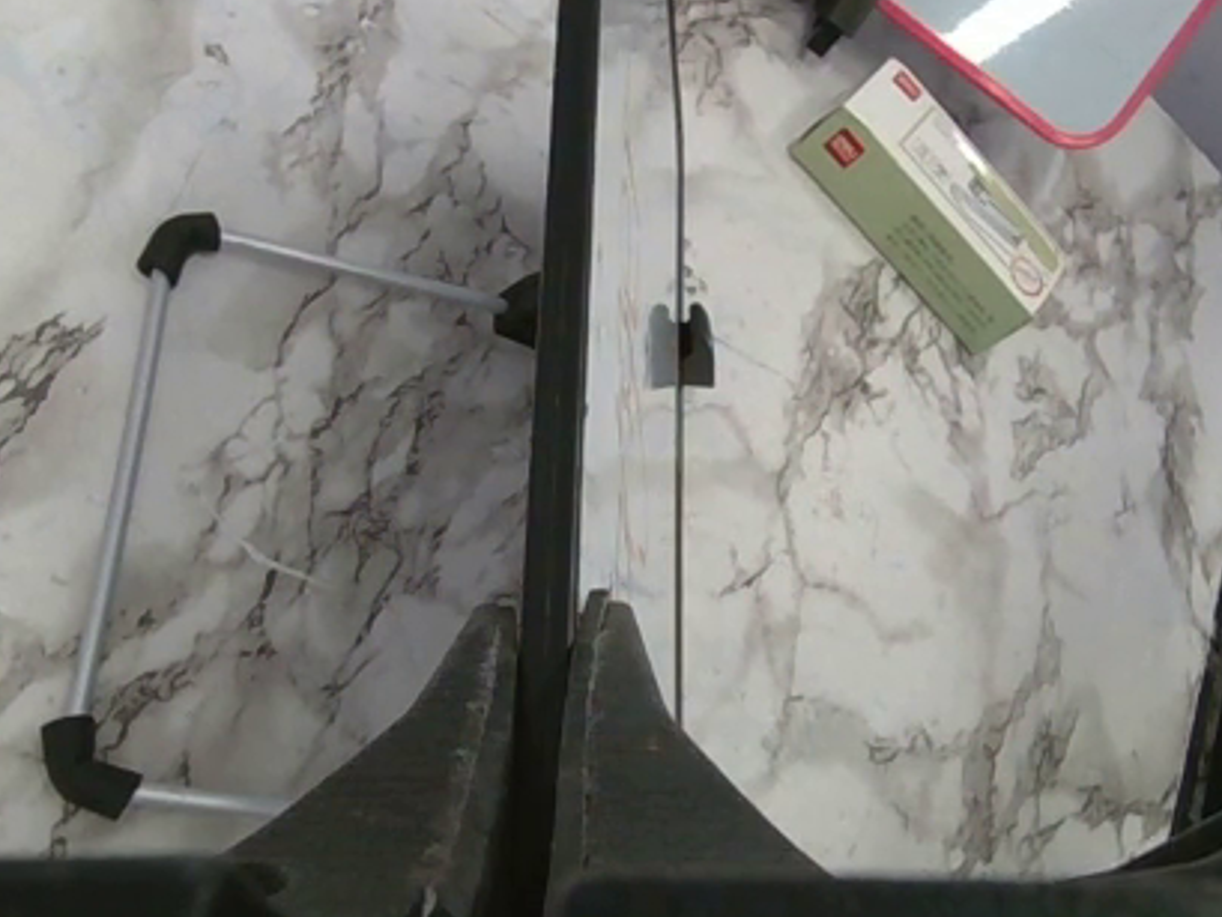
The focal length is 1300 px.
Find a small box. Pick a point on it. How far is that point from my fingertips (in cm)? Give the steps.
Where the fingertips would meet: at (550, 634), depth ≈ 14.9 cm
Small box: at (894, 162), depth ≈ 48.9 cm
Forward = object depth − fingertip depth = 48.9 − 14.9 = 34.0 cm
Right of the fingertips ≈ 11.3 cm
Down from the fingertips ≈ -13.5 cm
Straight-line distance = √(forward² + right² + down²) = √(34.0² + 11.3² + (-13.5)²) = 38.3 cm
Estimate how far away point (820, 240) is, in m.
0.497
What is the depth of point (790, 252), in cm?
48.5
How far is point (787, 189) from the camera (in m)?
0.499
